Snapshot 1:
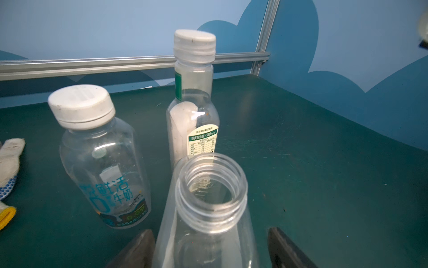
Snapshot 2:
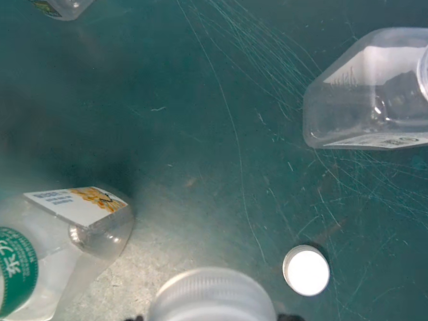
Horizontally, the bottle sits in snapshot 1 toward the left.
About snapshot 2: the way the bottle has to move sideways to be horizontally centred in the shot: left.
